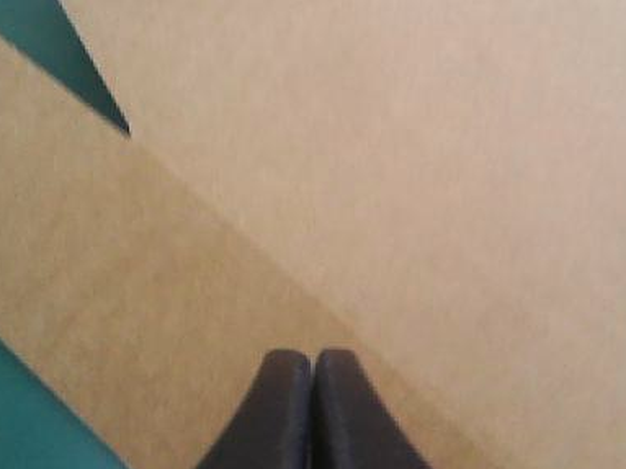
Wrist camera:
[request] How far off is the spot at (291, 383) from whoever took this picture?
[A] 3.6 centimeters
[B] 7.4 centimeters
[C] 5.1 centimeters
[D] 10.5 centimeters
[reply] D
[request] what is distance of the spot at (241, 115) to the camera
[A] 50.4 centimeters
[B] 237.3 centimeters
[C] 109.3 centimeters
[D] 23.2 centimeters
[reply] D
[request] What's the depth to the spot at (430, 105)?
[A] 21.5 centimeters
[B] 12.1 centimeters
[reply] A
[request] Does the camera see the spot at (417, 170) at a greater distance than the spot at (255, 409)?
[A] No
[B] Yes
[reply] B
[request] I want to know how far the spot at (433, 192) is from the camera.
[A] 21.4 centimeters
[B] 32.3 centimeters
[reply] A
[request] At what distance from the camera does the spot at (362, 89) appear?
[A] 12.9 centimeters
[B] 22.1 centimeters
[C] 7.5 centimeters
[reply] B
